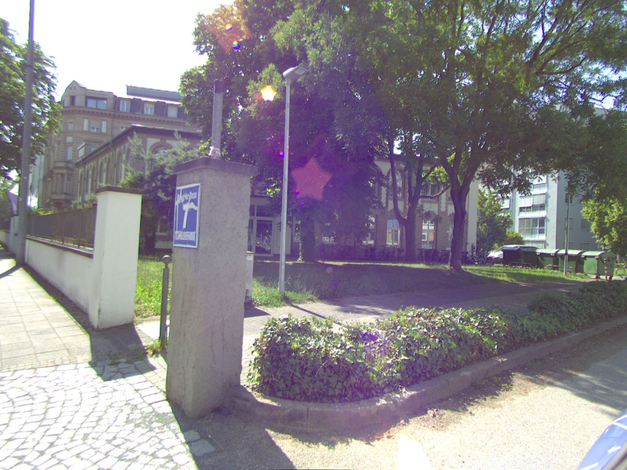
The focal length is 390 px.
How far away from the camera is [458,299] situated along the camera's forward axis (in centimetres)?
897

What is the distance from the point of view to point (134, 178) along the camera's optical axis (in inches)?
768

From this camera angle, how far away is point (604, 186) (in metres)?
10.7

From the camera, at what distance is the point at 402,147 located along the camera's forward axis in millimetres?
8324

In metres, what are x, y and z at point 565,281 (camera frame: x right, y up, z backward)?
(9.80, -1.74, -15.18)

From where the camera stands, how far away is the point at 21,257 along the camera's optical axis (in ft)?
45.7

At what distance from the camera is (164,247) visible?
2381 centimetres

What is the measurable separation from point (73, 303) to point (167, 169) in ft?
38.8

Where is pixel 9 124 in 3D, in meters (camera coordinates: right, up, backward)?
(-18.32, 6.43, -23.36)

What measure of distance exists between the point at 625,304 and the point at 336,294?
6.20m

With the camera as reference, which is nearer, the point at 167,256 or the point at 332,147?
the point at 332,147

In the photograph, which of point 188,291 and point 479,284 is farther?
point 479,284

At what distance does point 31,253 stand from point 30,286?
195 inches

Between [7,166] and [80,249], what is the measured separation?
20.6 meters

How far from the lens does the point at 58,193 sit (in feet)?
157

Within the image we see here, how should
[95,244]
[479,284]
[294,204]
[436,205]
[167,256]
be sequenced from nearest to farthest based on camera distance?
1. [95,244]
2. [479,284]
3. [294,204]
4. [167,256]
5. [436,205]

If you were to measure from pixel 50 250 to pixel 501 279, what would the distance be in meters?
14.0

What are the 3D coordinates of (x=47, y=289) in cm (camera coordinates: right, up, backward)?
(-599, -118, -875)

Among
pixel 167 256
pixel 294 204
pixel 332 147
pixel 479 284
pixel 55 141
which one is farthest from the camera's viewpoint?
pixel 55 141

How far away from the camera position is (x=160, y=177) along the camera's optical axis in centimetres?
1930

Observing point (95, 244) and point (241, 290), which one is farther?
point (241, 290)

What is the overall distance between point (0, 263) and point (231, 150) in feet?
34.0

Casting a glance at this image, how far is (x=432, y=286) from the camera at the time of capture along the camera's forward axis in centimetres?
1130
